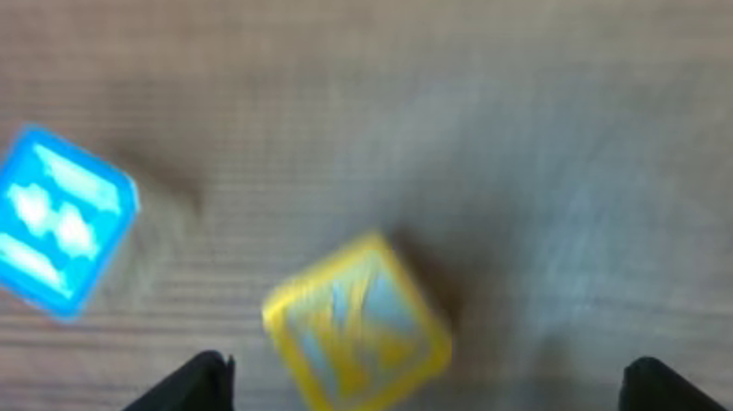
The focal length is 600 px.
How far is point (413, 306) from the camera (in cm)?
13.0
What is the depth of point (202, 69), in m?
0.17
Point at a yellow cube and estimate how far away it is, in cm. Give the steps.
Pixel: (360, 334)
Edges: (293, 375), (418, 292)
Apparent span = sqrt((418 - 293)^2 + (375 - 292)^2) = 150 px
True span ≈ 3.2 cm
Distance = focal length * true span / apparent span = 600 * 3.2 / 150 = 12.8 cm
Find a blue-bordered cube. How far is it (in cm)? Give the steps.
Pixel: (47, 224)
Edges: (10, 288), (88, 154)
Apparent span = sqrt((88 - 10)^2 + (288 - 154)^2) = 155 px
True span ≈ 3.3 cm
Distance = focal length * true span / apparent span = 600 * 3.3 / 155 = 12.8 cm
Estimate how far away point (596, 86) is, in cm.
16.3
